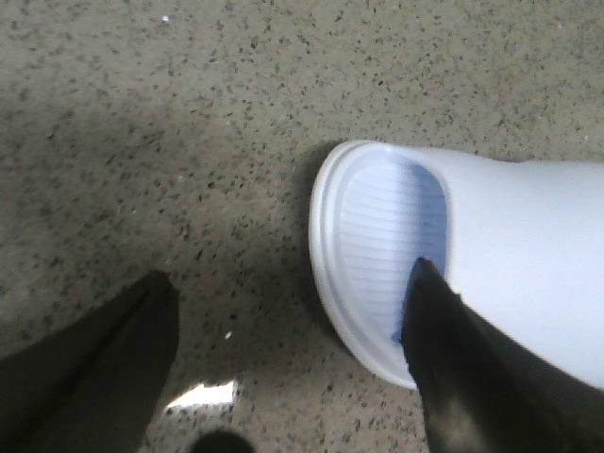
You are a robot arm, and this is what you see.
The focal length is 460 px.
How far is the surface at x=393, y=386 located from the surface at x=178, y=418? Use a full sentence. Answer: As the crow flies, the surface at x=393, y=386 to the surface at x=178, y=418 is 9 centimeters.
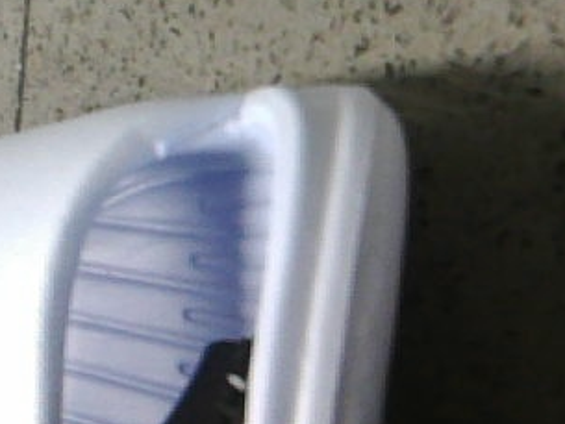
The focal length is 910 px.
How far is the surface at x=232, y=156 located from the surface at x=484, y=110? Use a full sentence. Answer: As the crow flies, the surface at x=232, y=156 to the surface at x=484, y=110 is 4 centimeters.
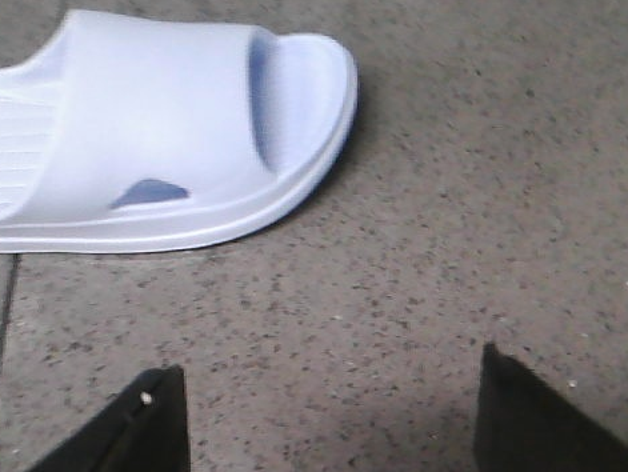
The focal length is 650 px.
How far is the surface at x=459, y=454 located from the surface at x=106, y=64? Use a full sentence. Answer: As the crow flies, the surface at x=459, y=454 to the surface at x=106, y=64 is 20 centimeters.
